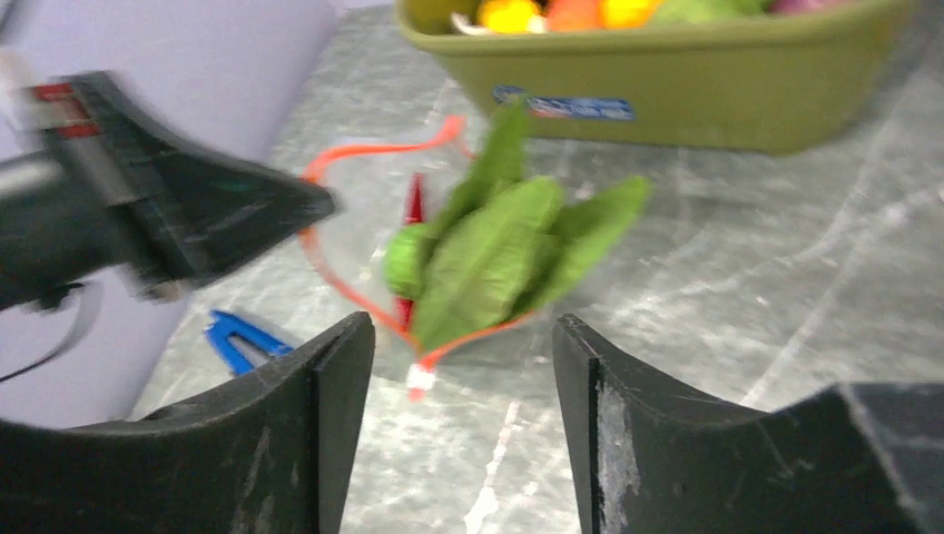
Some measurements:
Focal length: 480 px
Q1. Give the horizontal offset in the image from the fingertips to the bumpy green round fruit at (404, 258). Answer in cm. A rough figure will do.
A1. 4 centimetres to the left

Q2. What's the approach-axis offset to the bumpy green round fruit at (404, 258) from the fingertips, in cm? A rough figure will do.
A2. 12 centimetres

